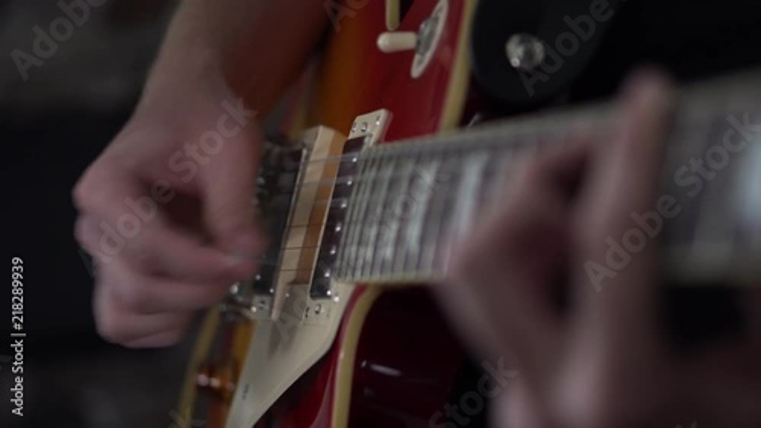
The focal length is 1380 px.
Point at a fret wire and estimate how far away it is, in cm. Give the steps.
Location: (716, 191)
Edges: (716, 255), (717, 101)
Size in the image = sqrt((717 - 716)^2 + (255 - 101)^2) = 154 px
Physical size: about 4.7 cm
Distance from the camera = focal length * physical size / size in the image = 1380 * 4.7 / 154 = 42.1 cm
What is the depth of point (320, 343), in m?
0.599
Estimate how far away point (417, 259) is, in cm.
50.6
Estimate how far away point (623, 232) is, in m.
0.427
